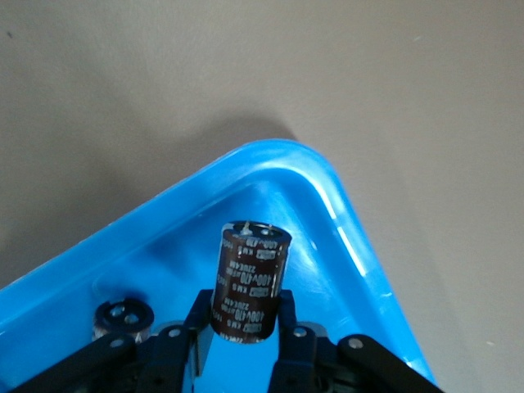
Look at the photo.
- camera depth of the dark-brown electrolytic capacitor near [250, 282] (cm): 12.3
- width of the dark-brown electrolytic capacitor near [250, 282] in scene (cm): 2.7
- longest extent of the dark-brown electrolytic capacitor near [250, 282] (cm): 4.9
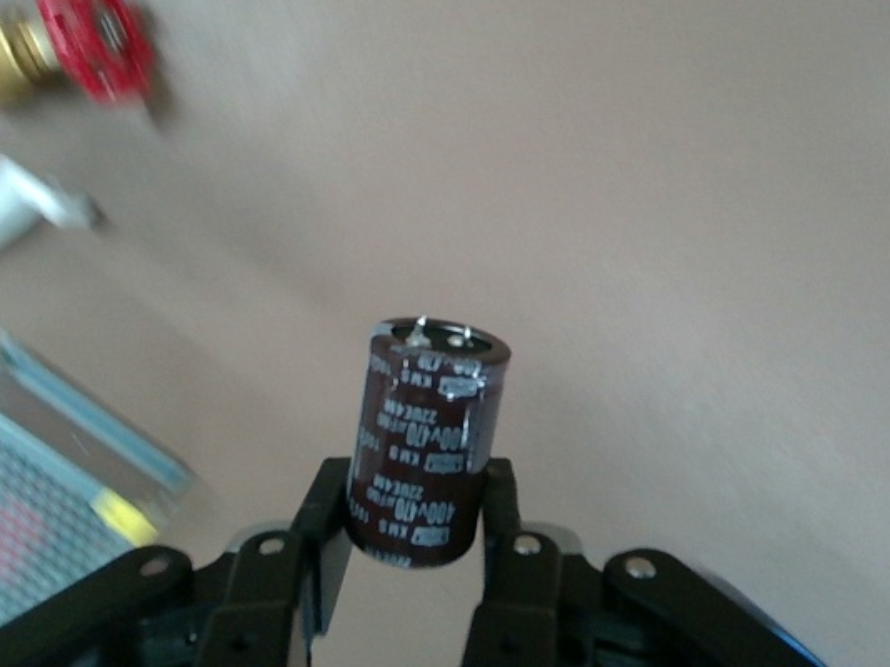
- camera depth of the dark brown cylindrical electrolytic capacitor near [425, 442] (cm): 12.5
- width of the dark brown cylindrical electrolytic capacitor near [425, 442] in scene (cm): 2.8
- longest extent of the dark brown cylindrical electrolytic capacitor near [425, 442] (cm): 5.1
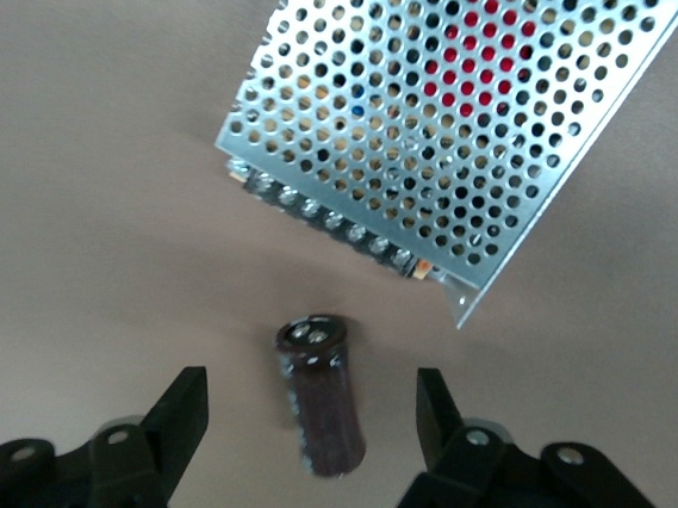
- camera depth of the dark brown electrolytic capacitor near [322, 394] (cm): 18.4
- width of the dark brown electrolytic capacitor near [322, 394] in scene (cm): 2.6
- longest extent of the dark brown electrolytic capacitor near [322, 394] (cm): 6.8
